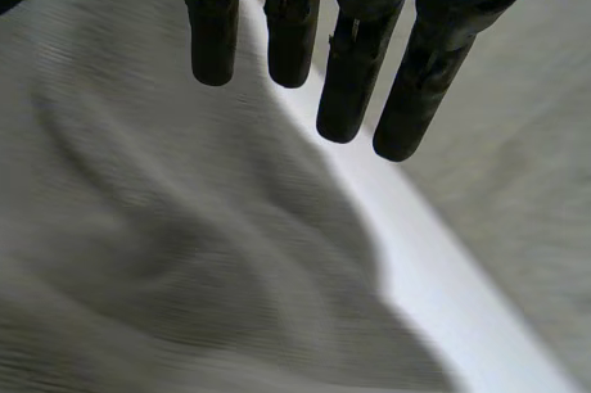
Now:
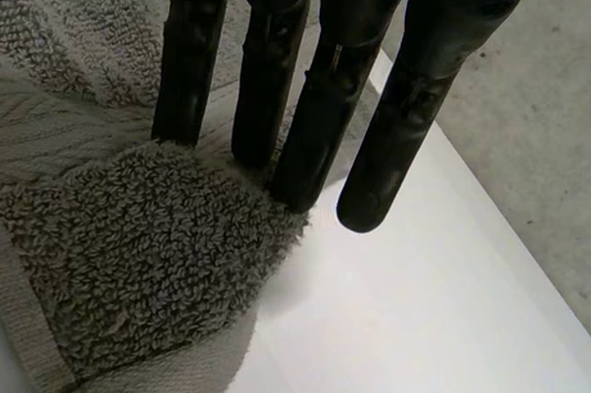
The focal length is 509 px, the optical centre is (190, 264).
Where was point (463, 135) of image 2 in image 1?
[586, 376]
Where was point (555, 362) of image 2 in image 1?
out of view
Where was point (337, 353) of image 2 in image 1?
out of view
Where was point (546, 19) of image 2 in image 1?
out of view
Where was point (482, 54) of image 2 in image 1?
out of view
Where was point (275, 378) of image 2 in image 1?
out of view
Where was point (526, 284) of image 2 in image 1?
out of view
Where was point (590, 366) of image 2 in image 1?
out of view
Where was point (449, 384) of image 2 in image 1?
out of view
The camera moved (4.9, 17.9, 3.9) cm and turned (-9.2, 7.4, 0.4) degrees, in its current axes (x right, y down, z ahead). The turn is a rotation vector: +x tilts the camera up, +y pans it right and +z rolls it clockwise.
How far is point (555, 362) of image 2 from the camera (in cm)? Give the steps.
In image 1: out of view, so can't triangulate
Depth by eye: about 37.4 cm
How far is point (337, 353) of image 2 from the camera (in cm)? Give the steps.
In image 1: out of view, so can't triangulate
Depth by eye: about 18.0 cm
